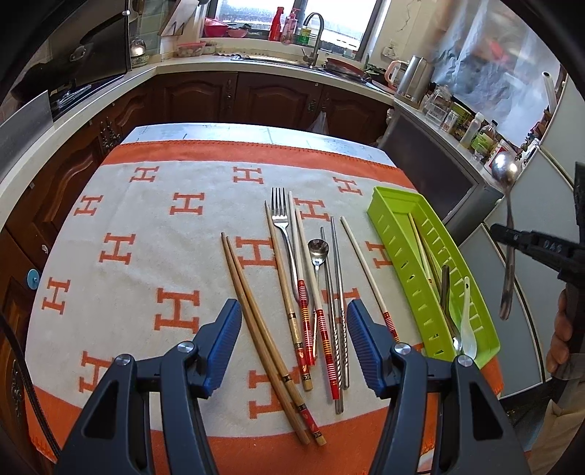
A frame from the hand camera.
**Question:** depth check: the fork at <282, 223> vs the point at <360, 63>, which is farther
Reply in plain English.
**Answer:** The point at <360, 63> is the farther one.

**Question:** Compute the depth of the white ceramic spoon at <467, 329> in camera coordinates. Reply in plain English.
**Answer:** About 23.6 centimeters.

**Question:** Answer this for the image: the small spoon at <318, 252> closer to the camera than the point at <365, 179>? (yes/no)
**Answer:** yes

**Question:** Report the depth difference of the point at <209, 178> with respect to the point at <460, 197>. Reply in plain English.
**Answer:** Approximately -26.9 centimeters.

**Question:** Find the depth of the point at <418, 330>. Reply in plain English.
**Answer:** Approximately 23.5 centimeters.

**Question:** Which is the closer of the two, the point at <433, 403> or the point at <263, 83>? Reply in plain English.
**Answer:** The point at <433, 403> is closest.

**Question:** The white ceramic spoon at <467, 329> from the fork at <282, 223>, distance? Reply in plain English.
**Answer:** Approximately 31.1 centimeters.

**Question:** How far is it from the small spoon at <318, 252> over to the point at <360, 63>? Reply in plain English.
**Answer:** Roughly 156.9 centimeters in a straight line.

